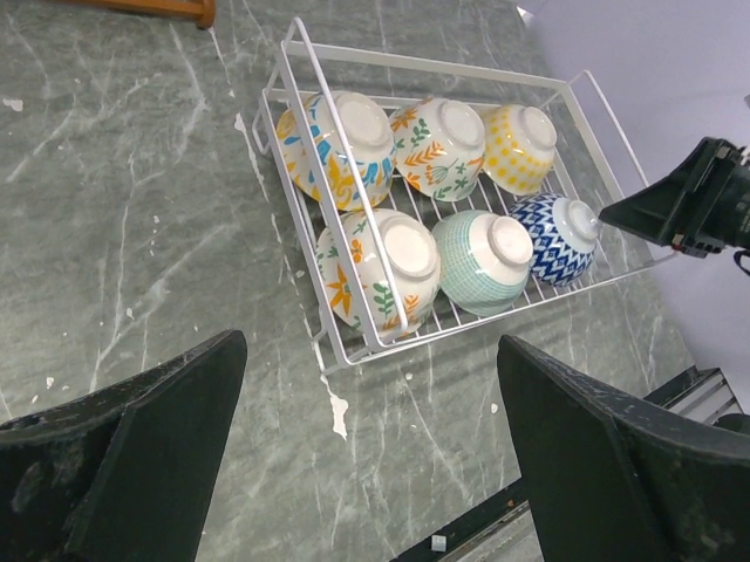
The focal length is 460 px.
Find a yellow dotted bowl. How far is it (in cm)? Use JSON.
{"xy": [519, 134], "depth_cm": 51.5}
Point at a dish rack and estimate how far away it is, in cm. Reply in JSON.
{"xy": [368, 350], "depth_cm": 32.4}
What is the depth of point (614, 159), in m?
0.786
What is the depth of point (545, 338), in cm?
55.2
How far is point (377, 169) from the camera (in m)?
0.401
